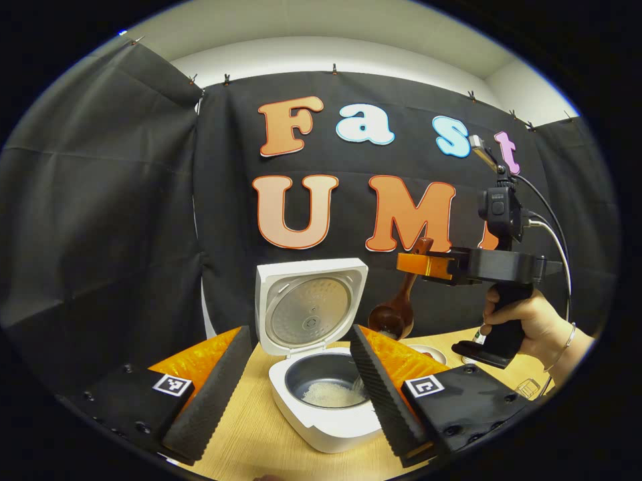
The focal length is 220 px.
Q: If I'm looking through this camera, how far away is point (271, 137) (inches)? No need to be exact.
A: 30 inches.
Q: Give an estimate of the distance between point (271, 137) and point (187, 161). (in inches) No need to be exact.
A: 15 inches.
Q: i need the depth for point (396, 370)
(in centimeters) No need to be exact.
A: 9 centimeters.
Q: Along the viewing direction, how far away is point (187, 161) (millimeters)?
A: 720 millimeters.
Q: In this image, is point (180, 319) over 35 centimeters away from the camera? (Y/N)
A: Y.
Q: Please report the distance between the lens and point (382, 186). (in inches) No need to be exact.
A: 28 inches.
